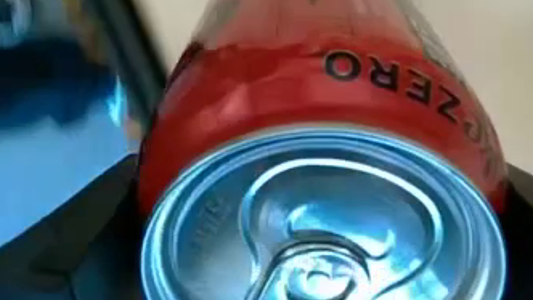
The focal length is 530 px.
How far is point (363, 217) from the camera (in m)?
0.07
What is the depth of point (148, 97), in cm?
26.6
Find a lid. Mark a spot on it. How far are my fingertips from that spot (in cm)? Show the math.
Where the fingertips would meet: at (319, 186), depth ~ 10.9 cm
Lid: at (321, 260), depth ~ 7.5 cm
Forward = object depth - fingertip depth = 7.5 - 10.9 = -3.4 cm
Right of the fingertips ~ -0.3 cm
Down from the fingertips ~ 0.5 cm
Distance = sqrt(forward**2 + right**2 + down**2) = sqrt((-3.4)**2 + (-0.3)**2 + 0.5**2) = 3.4 cm
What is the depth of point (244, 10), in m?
0.09
